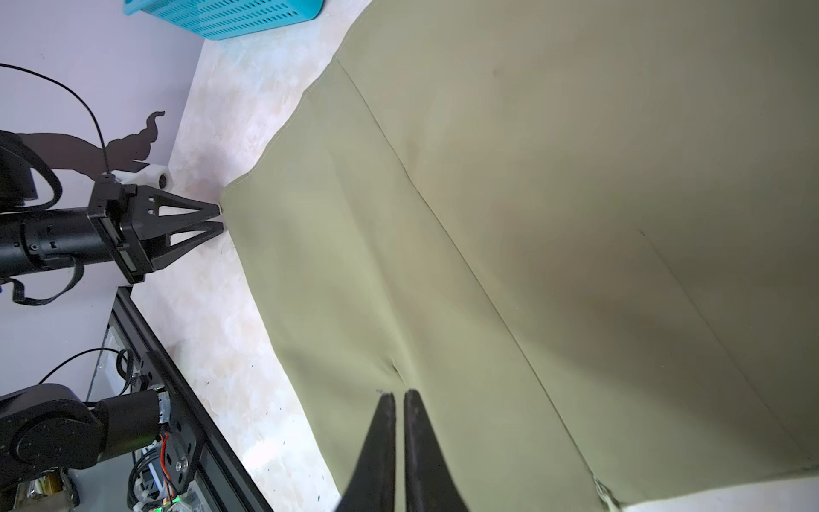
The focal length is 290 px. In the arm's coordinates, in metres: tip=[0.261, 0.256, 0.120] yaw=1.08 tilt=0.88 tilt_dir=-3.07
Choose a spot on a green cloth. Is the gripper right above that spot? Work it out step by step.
Green cloth: at (521, 216)
Going straight down, the gripper lands at: (486, 363)
Error right in the image: about 0.030 m
Error up in the image: about 0.086 m
Image right, in the arm's axes = (cos(yaw), sin(yaw)) = (cos(1.08), sin(1.08)) = (0.471, 0.882)
Image up, in the arm's axes = (-sin(yaw), cos(yaw)) = (-0.882, 0.471)
Move = error right * image right + error up * image up = 0.030 * (0.471, 0.882) + 0.086 * (-0.882, 0.471) = (-0.062, 0.067) m
Target = tip + move = (0.261, 0.256) + (-0.062, 0.067) = (0.199, 0.323) m
Distance to move = sqrt((-0.062)^2 + 0.067^2) = 0.091 m
Lined up (within 0.02 m)? 0.091 >= 0.02, so no
